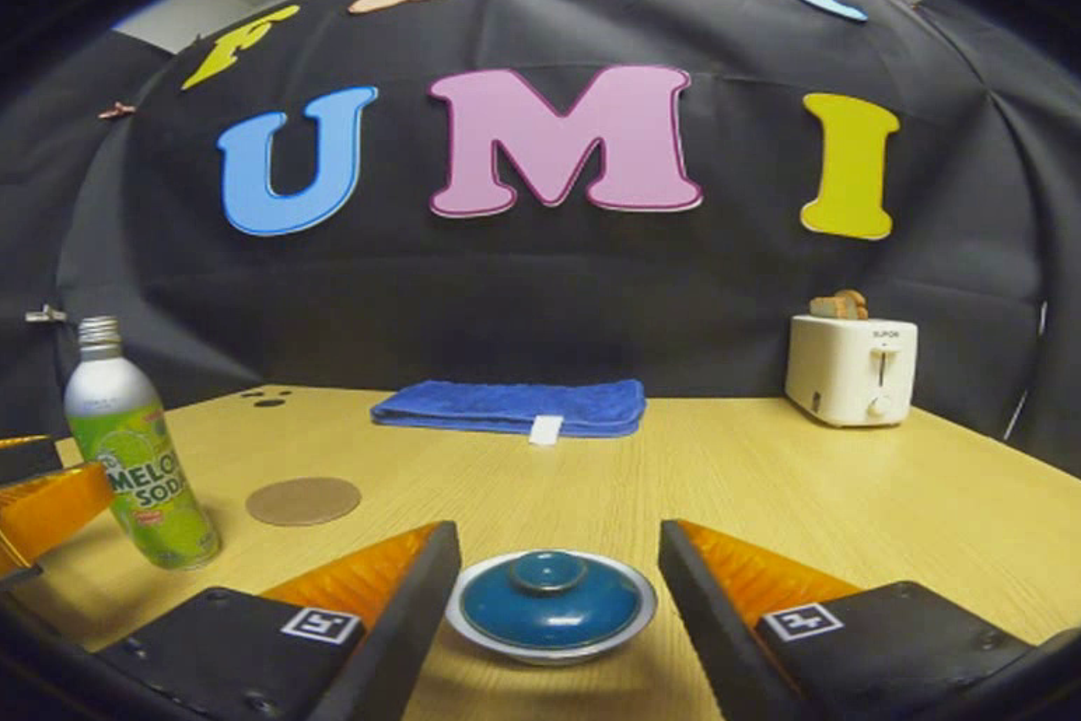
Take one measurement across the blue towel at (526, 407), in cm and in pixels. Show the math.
True size ~ 34.9 cm
Opposite edges: (373, 409), (643, 407)
Size in the image = sqrt((643 - 373)**2 + (409 - 407)**2) = 270 px
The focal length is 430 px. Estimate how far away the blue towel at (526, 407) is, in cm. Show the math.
Depth = focal length * true size / size in the image = 430 * 34.9 / 270 = 55.6 cm
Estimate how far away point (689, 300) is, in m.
0.568
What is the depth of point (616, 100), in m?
0.438
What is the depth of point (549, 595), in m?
0.133
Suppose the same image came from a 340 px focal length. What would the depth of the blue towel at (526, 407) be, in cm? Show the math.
Depth = focal length * true size / size in the image = 340 * 34.9 / 270 = 43.9 cm
